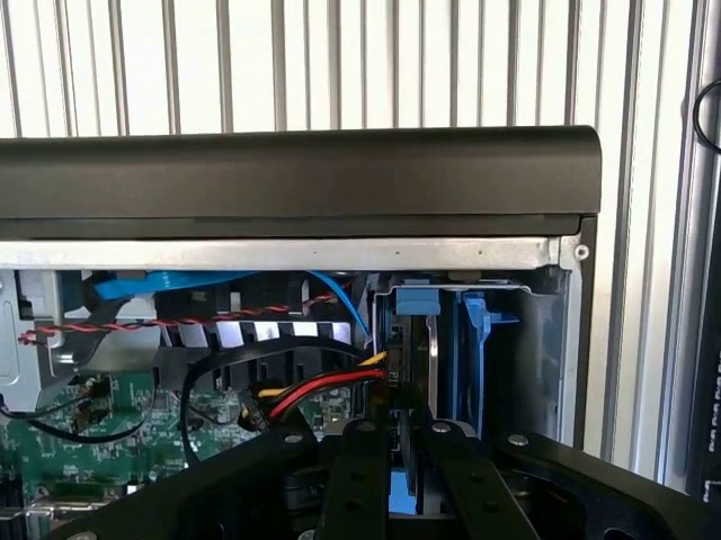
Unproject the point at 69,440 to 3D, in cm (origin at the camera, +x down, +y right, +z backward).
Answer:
(11.8, -20.7, -31.2)

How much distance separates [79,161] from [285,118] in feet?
0.592

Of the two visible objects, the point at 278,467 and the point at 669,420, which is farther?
the point at 669,420

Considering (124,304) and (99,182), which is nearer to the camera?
(99,182)

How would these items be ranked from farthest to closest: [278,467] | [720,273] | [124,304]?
[720,273]
[124,304]
[278,467]

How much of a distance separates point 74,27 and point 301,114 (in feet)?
0.578

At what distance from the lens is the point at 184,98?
317 millimetres

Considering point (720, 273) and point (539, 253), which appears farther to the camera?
point (720, 273)

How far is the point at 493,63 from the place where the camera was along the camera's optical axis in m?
0.300

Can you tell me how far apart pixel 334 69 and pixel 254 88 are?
58 mm

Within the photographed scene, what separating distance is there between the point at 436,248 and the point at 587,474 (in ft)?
0.265

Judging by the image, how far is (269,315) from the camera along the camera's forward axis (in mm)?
223

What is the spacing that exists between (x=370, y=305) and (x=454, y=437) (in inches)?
4.92

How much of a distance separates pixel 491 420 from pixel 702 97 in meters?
0.259

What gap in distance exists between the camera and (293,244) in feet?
0.499

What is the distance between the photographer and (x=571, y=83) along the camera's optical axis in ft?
0.979

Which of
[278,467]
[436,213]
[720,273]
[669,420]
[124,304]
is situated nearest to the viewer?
[278,467]

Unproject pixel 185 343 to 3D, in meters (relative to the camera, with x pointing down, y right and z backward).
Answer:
(0.037, -0.094, -0.238)

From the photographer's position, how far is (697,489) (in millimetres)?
311

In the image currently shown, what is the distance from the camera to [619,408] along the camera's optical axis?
1.071 feet

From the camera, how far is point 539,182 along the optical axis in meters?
0.143

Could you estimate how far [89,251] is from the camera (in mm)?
158

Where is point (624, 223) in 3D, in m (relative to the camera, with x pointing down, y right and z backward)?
(-0.036, 0.186, -0.309)
